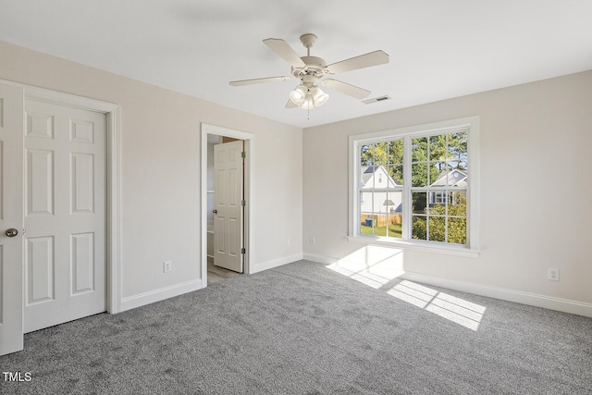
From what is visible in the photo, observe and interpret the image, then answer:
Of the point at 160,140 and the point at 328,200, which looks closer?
the point at 160,140

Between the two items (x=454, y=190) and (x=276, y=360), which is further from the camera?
(x=454, y=190)

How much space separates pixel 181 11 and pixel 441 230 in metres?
3.76

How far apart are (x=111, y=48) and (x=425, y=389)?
3.48 m

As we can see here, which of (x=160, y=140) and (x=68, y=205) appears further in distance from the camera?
(x=160, y=140)

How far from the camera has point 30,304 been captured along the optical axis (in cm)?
247

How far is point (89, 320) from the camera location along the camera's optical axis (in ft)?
8.91

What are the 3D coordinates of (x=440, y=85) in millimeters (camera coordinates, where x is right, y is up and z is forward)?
(1637, 1266, 3230)

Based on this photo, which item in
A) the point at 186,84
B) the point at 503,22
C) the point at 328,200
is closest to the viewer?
the point at 503,22

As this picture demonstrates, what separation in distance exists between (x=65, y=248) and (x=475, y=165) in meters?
4.49

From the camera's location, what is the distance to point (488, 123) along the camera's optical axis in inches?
133

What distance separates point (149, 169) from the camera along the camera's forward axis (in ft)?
10.4

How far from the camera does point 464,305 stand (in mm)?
3115

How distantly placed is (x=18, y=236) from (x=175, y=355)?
1518mm

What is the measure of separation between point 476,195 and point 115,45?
4.05m

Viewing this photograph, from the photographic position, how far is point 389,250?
166 inches

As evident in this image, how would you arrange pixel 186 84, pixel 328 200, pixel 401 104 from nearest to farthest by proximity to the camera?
pixel 186 84 < pixel 401 104 < pixel 328 200

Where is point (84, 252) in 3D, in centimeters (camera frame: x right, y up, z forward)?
(-206, -53, 278)

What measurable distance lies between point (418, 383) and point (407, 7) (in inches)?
97.5

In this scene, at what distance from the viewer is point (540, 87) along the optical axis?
10.1 feet

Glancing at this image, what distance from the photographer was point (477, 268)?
3.46m

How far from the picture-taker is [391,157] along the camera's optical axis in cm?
432

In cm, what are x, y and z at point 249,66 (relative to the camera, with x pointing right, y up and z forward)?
(-45, 126, 274)
